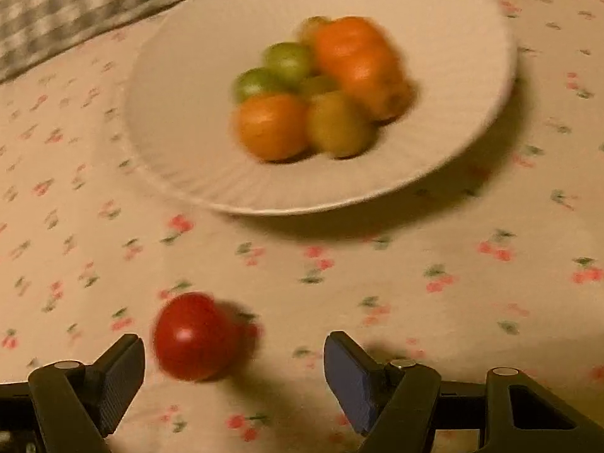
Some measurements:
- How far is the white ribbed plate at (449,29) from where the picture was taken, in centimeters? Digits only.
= 21.6
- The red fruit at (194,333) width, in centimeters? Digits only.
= 3.5
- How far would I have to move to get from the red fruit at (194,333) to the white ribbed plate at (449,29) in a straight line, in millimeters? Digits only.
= 200
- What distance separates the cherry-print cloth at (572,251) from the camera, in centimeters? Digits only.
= 16.4
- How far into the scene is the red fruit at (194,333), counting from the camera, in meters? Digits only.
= 0.185
